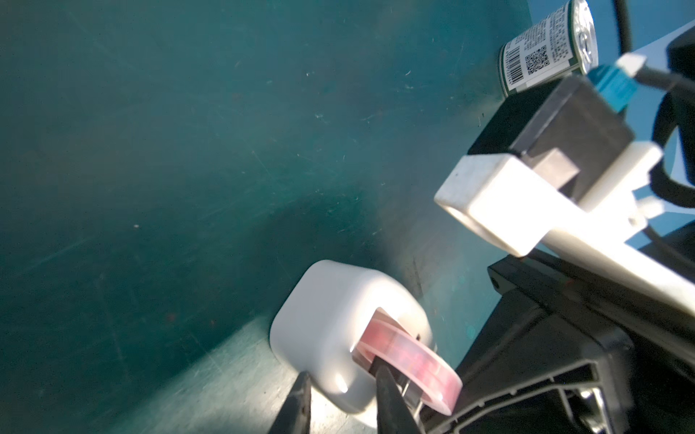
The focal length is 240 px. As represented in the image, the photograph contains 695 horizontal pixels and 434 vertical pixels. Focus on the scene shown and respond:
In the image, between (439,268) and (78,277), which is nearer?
(78,277)

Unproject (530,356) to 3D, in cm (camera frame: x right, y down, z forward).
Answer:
(7.5, 5.0, 9.8)

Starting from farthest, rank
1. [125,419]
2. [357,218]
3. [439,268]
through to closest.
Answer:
[439,268], [357,218], [125,419]

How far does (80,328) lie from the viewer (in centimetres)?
8.4

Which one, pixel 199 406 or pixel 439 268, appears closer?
pixel 199 406

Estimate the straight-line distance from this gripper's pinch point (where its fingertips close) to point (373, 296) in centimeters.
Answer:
2.5

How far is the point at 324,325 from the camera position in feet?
0.321

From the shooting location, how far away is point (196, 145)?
0.344 ft

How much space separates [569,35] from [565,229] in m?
0.252

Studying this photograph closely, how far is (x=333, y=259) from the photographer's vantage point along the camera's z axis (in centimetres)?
13.8

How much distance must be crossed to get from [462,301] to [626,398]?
0.374 ft

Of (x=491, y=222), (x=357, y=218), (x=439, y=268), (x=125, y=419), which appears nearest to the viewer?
(x=491, y=222)

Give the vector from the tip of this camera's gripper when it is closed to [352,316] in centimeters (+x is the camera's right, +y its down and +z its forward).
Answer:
(0.3, -1.5, 0.2)

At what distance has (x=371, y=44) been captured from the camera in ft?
0.523

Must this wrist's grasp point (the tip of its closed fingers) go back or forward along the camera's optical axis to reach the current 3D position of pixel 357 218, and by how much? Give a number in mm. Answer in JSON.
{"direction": "forward", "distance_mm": 52}

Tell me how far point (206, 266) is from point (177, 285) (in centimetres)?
1.2

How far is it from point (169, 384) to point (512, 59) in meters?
0.352

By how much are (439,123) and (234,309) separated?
18.7cm

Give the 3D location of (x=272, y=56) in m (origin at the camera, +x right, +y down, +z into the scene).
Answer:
(-0.037, -0.079, 0.124)

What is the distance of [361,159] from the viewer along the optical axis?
151 mm

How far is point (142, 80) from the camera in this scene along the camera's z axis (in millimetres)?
96

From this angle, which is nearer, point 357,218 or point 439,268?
point 357,218

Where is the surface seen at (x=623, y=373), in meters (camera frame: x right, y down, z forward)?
(0.098, 0.050, 0.085)

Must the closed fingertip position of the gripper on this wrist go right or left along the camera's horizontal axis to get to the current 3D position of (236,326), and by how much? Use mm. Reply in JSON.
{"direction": "left", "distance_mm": 49}

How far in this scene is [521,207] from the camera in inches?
2.61

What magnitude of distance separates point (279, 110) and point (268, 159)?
0.083ft

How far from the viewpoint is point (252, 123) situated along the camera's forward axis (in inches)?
4.62
